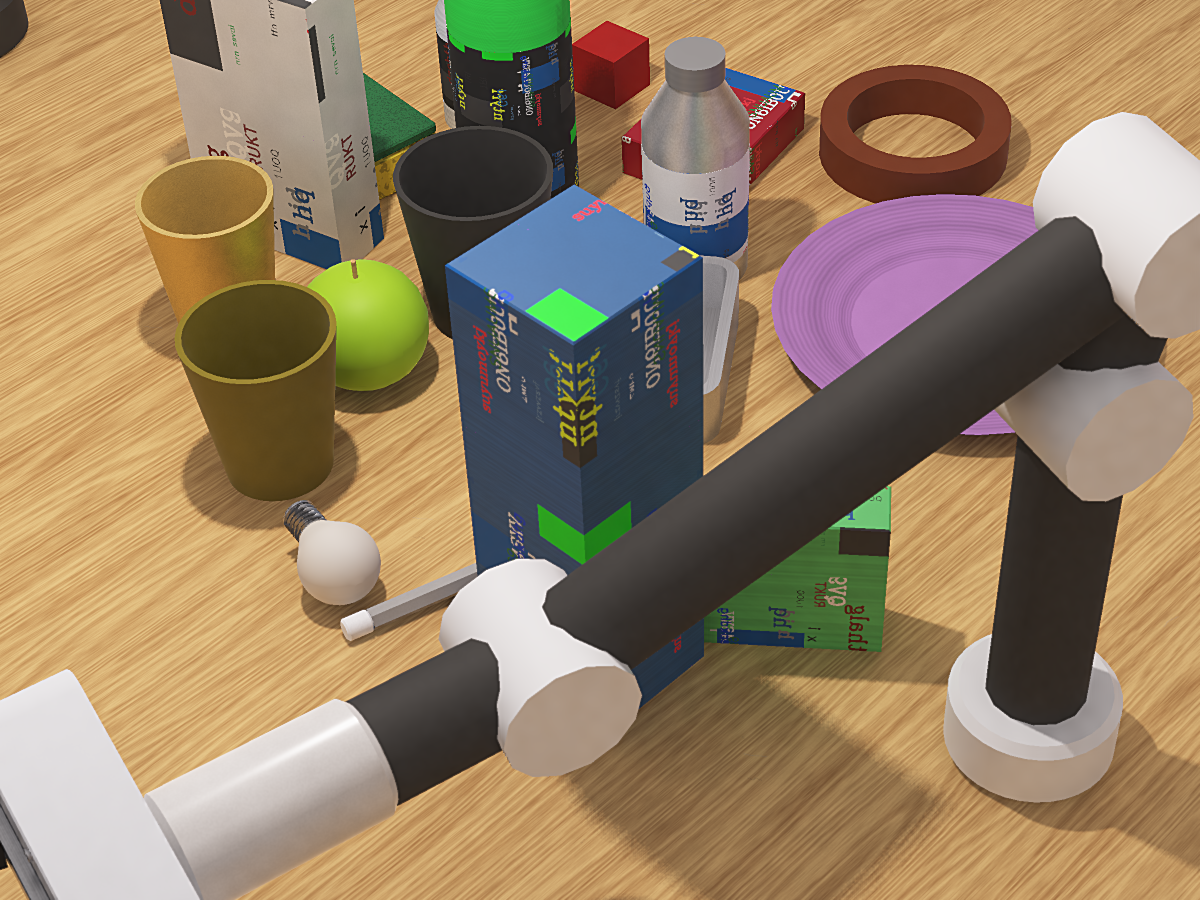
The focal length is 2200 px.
(1) Is the bulb at (332, 555) nearer the camera than the spot at (178, 132) is?
Solution: Yep.
(2) what is distance of the bottle at (697, 155) to the camera
Solution: About 1091 mm.
(3) does the cup at (207, 210) sit further than 2000 mm away from the lens
Solution: Nope.
